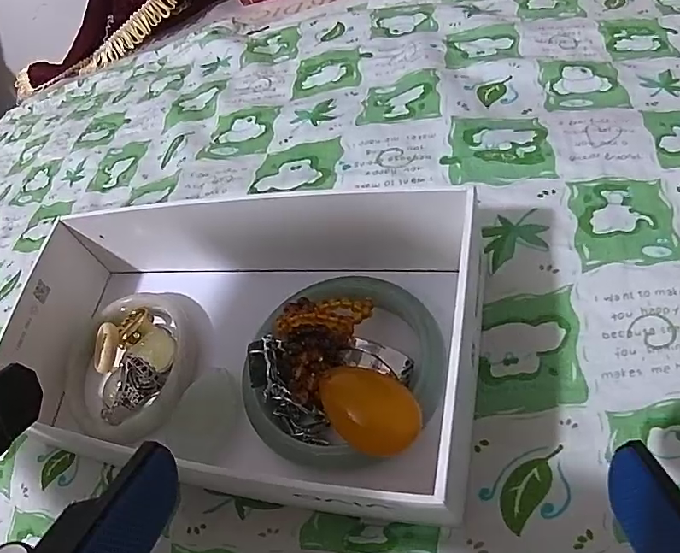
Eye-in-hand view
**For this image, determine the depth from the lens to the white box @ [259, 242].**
Roughly 20.1 cm

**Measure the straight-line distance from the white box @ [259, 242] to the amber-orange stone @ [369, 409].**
Roughly 8.3 cm

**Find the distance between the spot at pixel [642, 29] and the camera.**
Roughly 25.0 cm

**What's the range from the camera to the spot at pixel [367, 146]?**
Roughly 24.3 cm

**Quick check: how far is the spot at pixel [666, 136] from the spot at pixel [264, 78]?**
Roughly 23.8 cm

